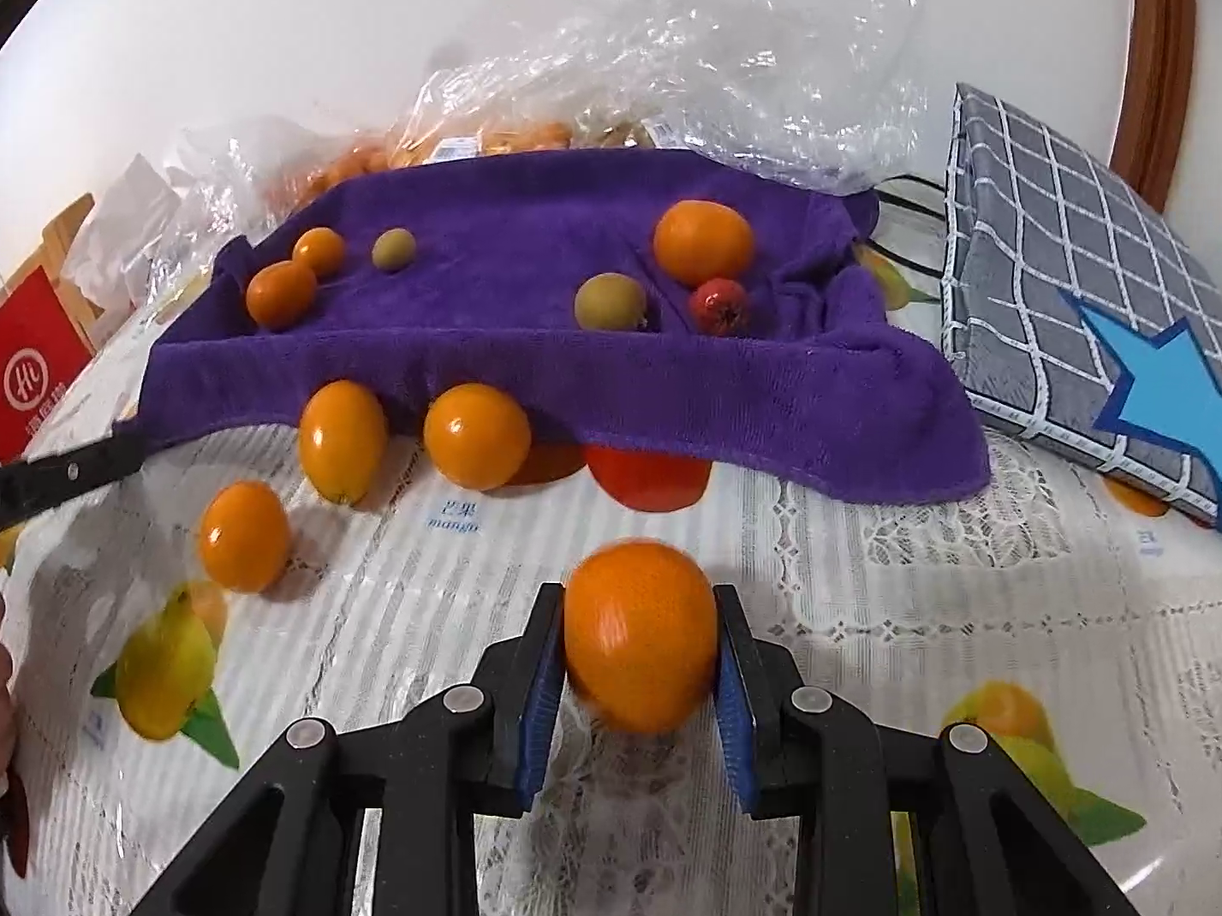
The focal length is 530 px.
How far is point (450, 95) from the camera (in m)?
0.355
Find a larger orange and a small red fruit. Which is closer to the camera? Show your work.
Larger orange: at (478, 433), depth ≈ 14.5 cm
Small red fruit: at (720, 306), depth ≈ 18.7 cm
Depths: 14.5 < 18.7
Closer to the camera: larger orange
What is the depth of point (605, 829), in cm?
9.6
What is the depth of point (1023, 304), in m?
0.198
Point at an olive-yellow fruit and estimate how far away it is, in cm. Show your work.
Position in the image: (611, 301)
Opposite edges: (575, 301), (646, 301)
Size in the image = 646 − 575 = 71 px
True size ≈ 2.7 cm
Distance = focal length × true size / size in the image = 530 × 2.7 / 71 = 20.2 cm
